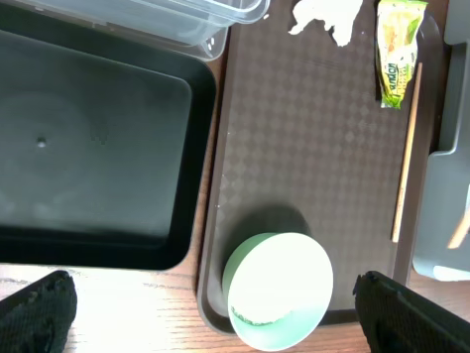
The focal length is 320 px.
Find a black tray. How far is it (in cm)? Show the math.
Pixel: (55, 114)
Endpoints: (46, 263), (56, 19)
Apparent size = √((56 − 46)² + (263 − 19)²) = 244 px
Physical size ≈ 19.3 cm
Distance from the camera = focal length × physical size ÷ apparent size = 320 × 19.3 ÷ 244 = 25.3 cm
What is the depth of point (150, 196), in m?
0.307
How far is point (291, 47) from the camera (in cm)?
35.2
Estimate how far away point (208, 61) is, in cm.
31.9
